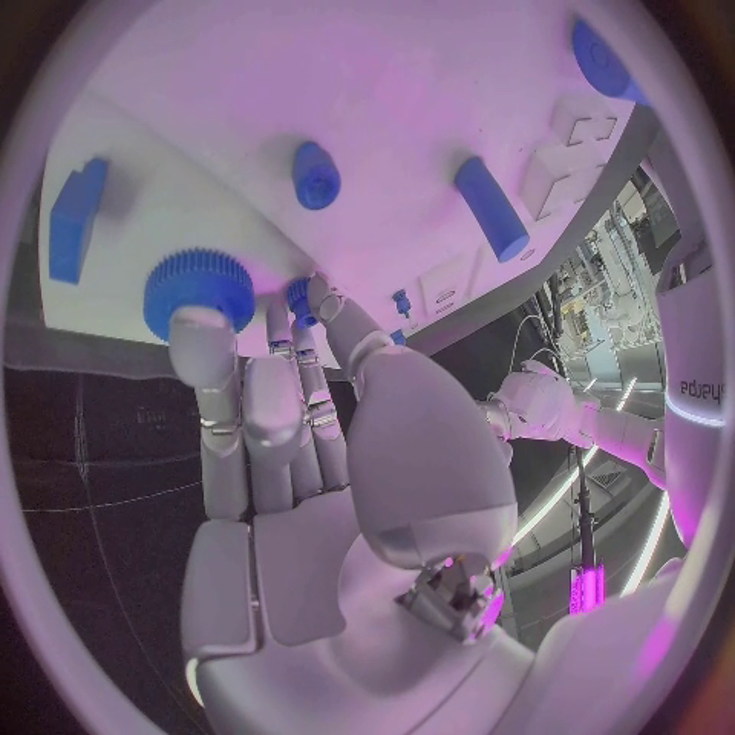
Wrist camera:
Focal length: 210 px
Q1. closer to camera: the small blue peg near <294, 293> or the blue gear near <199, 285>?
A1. The blue gear

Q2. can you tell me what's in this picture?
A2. A pale robotic hand reaches toward blue gears, cylinders and other blue parts on a white surface, with part of another robot arm and strips of light in the background.

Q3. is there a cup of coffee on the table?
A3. no, there isn't one

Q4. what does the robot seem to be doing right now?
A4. It seems to be handling small blue parts, such as gears, on a white table.

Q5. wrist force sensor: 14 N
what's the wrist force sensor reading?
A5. The wrist force sensor reads 14 N.

